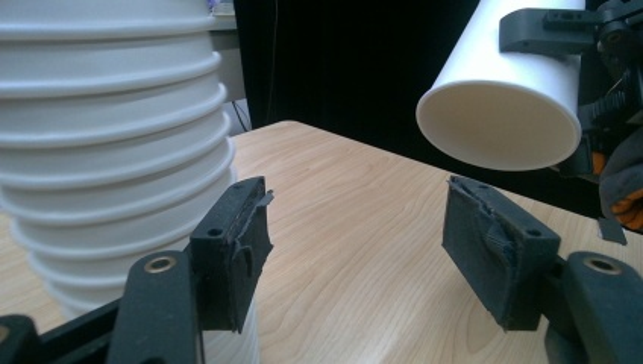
Of the point at 226,18 and the point at 555,304, the shallower in depth is the point at 555,304.
The point at 567,58 lies at roughly 0.171 m from the camera.
From the look of it, the point at 140,349 is 0.048 m from the camera.
